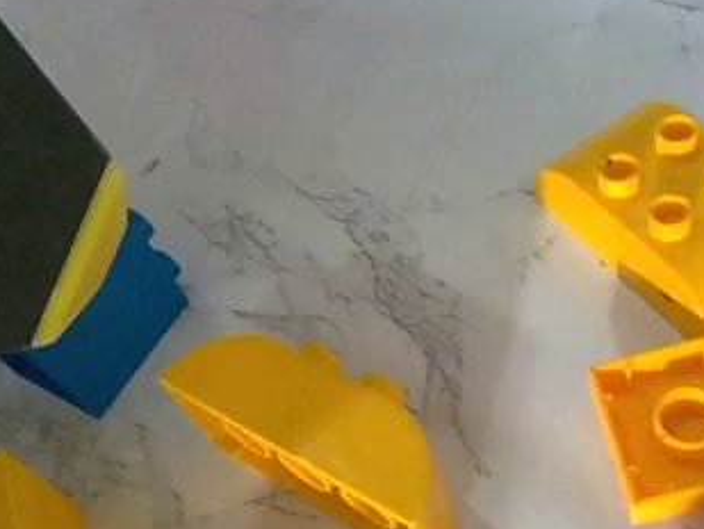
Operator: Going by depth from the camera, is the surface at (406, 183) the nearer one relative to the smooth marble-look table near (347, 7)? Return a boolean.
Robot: True
